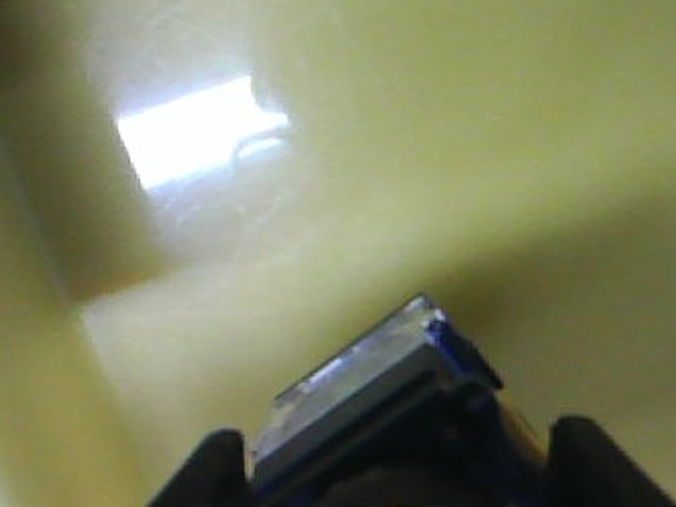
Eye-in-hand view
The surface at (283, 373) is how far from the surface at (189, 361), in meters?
The distance is about 0.018 m.

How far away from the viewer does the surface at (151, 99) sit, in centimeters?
It's about 17.9 cm away.

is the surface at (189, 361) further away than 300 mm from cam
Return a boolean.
False

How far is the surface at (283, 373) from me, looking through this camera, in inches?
Approximately 7.3 in.

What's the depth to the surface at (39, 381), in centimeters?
Its depth is about 17.5 cm.

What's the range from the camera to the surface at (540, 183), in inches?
About 7.0 in from the camera.

